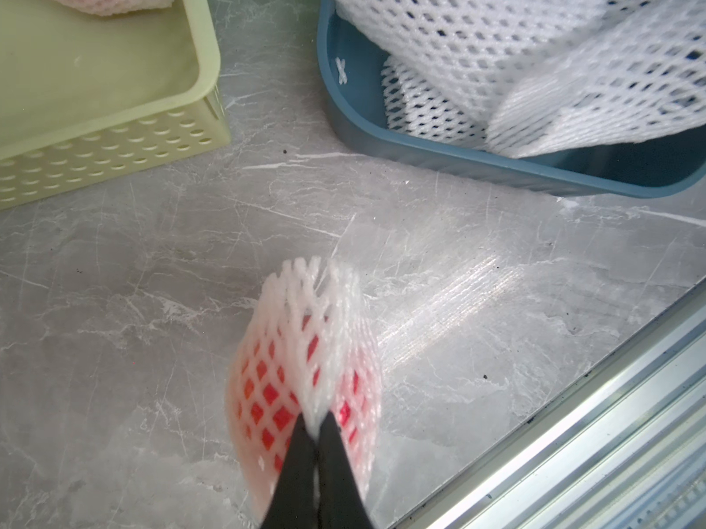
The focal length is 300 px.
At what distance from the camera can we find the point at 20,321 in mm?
185

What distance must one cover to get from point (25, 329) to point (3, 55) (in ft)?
0.60

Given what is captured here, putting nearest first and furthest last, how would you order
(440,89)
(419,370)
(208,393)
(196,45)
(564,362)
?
1. (196,45)
2. (440,89)
3. (208,393)
4. (419,370)
5. (564,362)

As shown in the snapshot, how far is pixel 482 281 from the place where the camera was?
0.24m

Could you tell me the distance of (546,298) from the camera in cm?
25.4

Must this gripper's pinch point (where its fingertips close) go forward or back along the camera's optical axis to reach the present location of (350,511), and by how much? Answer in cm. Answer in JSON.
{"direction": "back", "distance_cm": 3.5}

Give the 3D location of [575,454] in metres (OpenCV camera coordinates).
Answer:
(0.175, 0.142, 0.263)

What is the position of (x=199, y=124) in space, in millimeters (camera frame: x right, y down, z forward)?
(-86, -74, 156)

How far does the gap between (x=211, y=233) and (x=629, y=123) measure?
0.25 metres

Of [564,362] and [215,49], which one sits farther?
[564,362]

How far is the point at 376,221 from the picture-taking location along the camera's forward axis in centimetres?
22.8

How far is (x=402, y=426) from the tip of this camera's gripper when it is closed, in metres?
0.16

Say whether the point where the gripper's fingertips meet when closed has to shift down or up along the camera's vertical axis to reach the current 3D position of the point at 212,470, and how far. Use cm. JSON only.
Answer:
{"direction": "down", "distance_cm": 9.6}

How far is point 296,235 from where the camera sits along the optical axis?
0.715ft

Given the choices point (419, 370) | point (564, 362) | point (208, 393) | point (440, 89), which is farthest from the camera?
point (564, 362)

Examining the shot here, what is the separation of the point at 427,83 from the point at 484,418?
0.762 feet

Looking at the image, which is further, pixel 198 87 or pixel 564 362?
pixel 564 362

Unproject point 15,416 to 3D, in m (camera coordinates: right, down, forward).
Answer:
(-0.245, 0.104, 0.186)

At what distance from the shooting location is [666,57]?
0.501 ft

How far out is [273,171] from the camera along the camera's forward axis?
0.21 m

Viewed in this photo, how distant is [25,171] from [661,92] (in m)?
0.32

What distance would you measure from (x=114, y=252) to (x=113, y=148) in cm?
8.4

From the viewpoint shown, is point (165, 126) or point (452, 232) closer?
point (165, 126)

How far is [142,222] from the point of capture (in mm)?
198

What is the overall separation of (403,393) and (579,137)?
0.19 m

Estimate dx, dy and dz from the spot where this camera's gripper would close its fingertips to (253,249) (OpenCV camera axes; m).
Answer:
(-0.063, -0.060, 0.117)

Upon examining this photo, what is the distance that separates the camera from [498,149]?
183 millimetres
